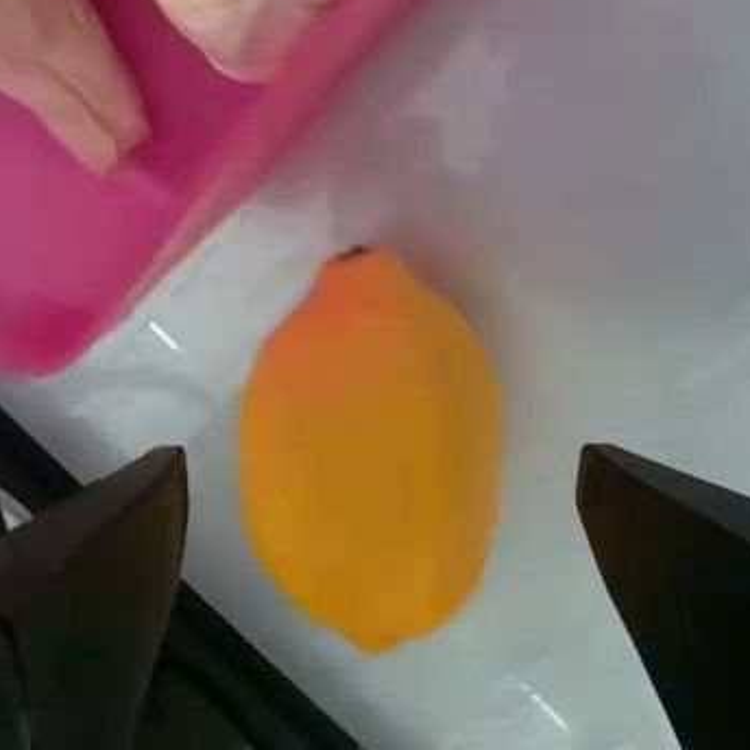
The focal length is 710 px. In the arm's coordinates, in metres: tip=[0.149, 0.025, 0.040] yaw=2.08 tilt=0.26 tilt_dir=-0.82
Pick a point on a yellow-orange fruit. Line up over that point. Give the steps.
Yellow-orange fruit: pixel (371, 450)
Going straight down, the gripper lands at: (386, 469)
Gap right in the picture ~ -0.003 m
Gap up in the picture ~ 0.003 m
Picture right, in the arm's axes = (cos(yaw), sin(yaw)) = (cos(2.08), sin(2.08)) = (-0.487, 0.873)
Picture up, in the arm's axes = (-sin(yaw), cos(yaw)) = (-0.873, -0.487)
Move = gap right * picture right + gap up * picture up = -0.003 * (-0.487, 0.873) + 0.003 * (-0.873, -0.487) = (-0.001, -0.004) m
Target = tip + move = (0.149, 0.025) + (-0.001, -0.004) = (0.148, 0.021) m
Length of the move = sqrt((-0.001)**2 + (-0.004)**2) = 0.004 m
Lined up already (within 0.02 m)? 0.004 < 0.02, so yes
